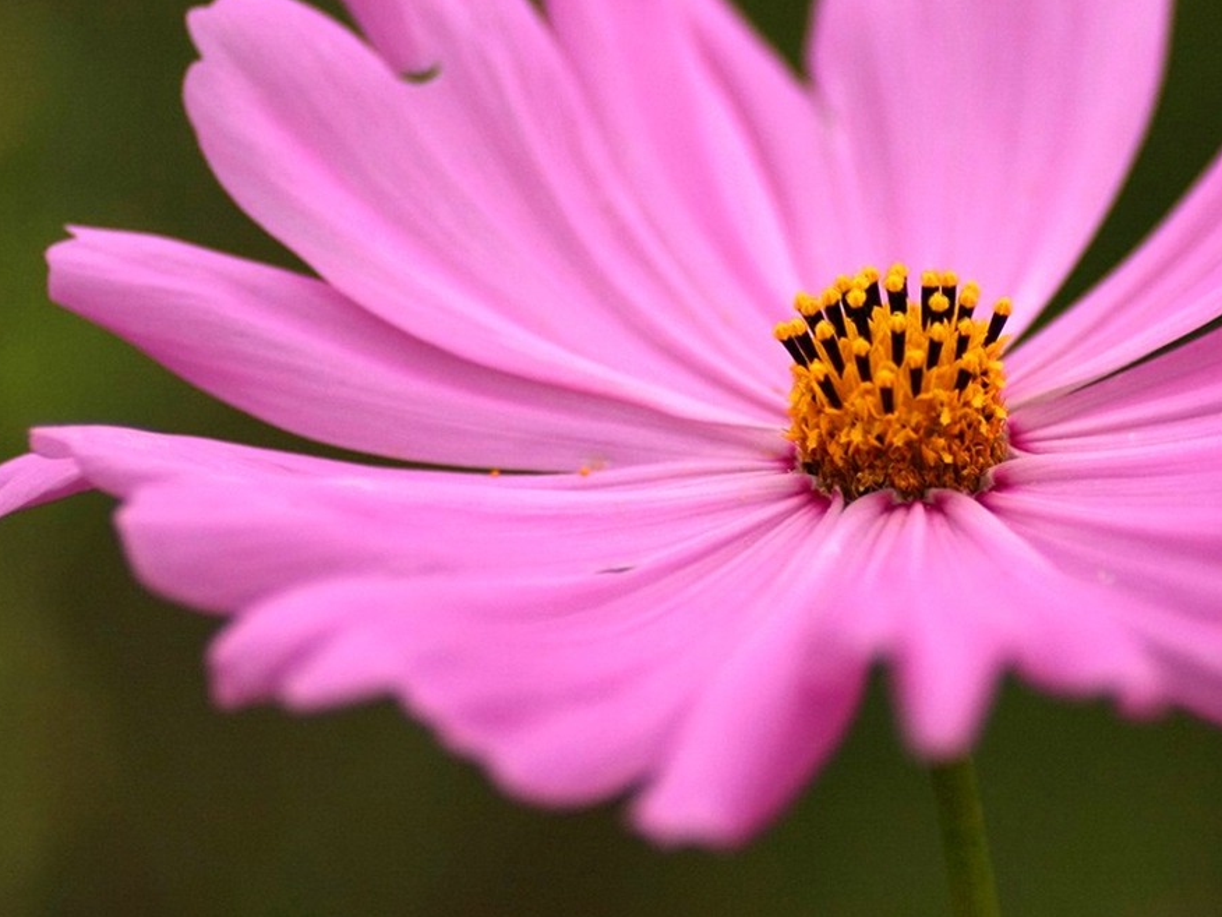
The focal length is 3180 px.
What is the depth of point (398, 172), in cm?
16.5
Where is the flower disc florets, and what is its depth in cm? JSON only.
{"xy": [896, 385], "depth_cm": 15.7}
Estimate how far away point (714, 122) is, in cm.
18.1
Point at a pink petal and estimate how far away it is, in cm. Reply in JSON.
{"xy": [394, 512], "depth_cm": 13.9}
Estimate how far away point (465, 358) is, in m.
0.160
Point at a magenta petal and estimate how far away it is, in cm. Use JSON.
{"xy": [348, 363], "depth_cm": 15.6}
